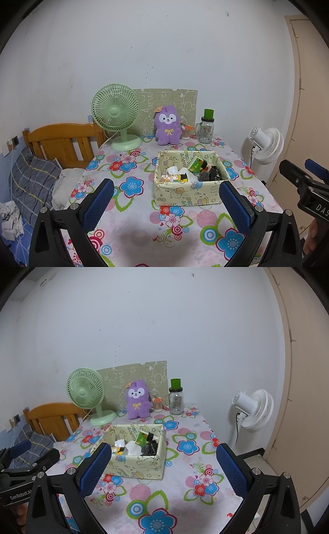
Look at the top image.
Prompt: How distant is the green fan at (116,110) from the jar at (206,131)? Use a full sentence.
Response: distance from the jar at (206,131) to the green fan at (116,110) is roughly 452 millimetres

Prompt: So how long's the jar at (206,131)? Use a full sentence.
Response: Lengthwise, the jar at (206,131) comes in at around 190 millimetres.

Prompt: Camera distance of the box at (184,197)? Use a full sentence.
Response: The camera sees the box at (184,197) at a depth of 292 millimetres.

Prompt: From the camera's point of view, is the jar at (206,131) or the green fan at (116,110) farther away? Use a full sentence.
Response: Of the green fan at (116,110) and the jar at (206,131), the one with the larger depth is the jar.

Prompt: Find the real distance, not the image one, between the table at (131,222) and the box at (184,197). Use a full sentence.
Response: The estimated distance from the box at (184,197) to the table at (131,222) is 152 millimetres.

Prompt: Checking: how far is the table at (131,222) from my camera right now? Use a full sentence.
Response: The table at (131,222) appears at a camera distance of 269 millimetres.

